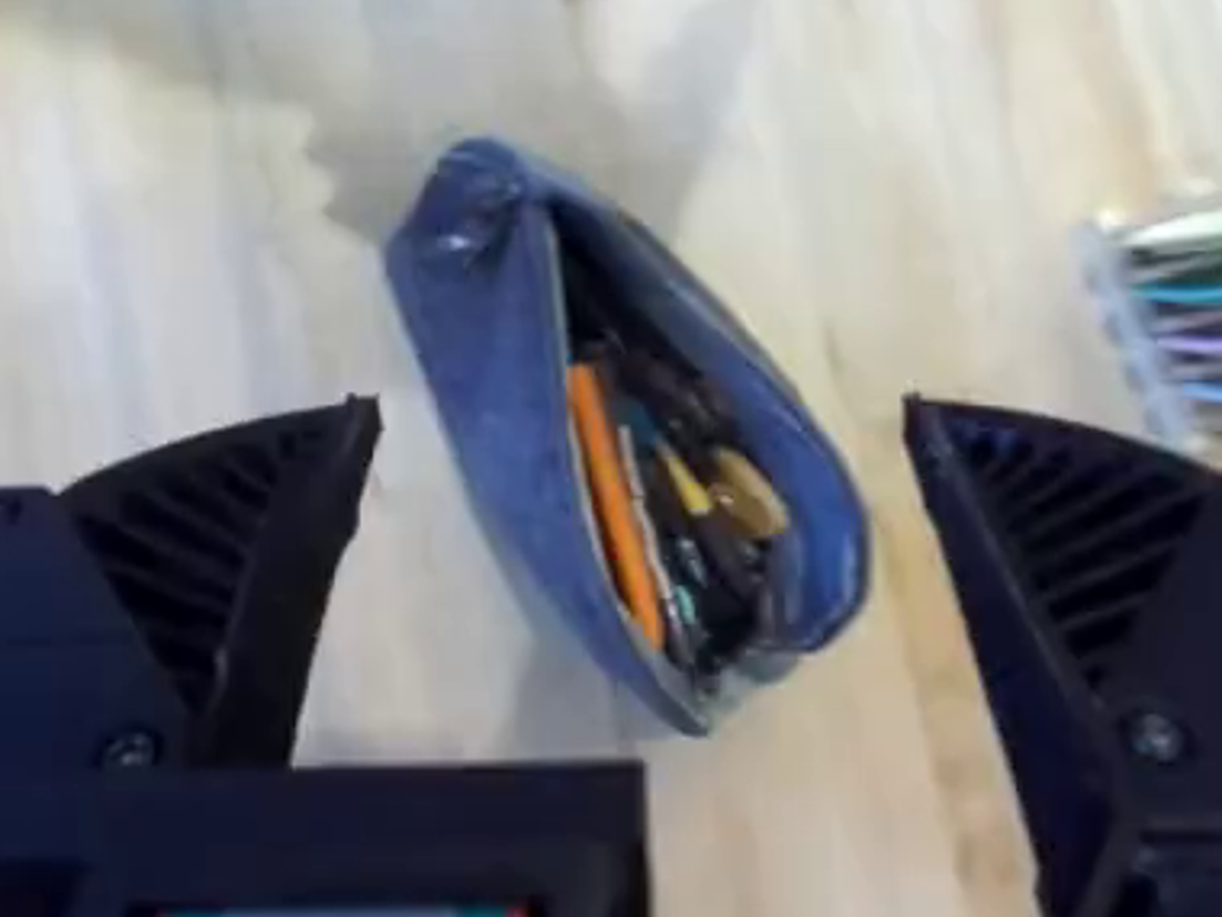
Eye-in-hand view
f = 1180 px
> The pens seen at <667, 519> and the bag seen at <525, 374>: distance?
About 8.9 centimetres
> Sanity check: how long is the bag seen at <525, 374> really?
About 22.8 centimetres
